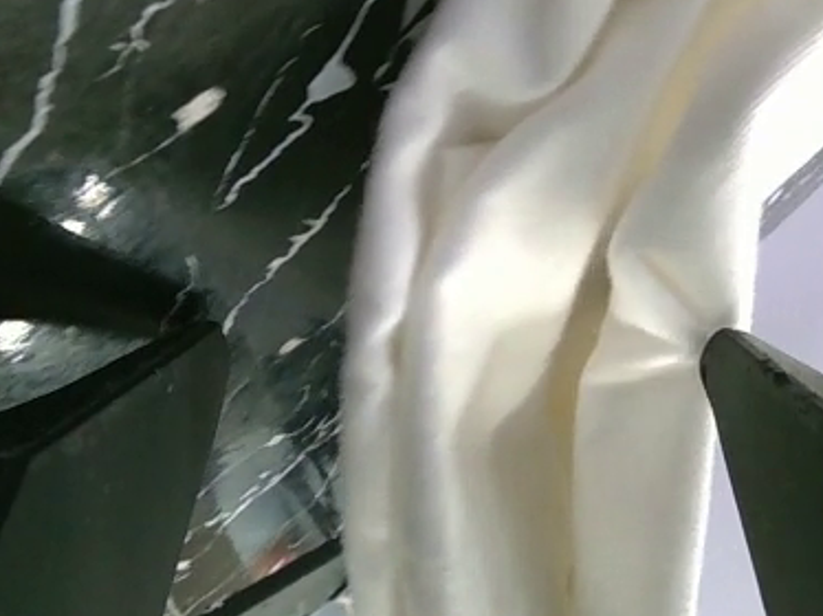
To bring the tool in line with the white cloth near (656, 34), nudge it right.
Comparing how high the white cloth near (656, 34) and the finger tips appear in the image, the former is higher.
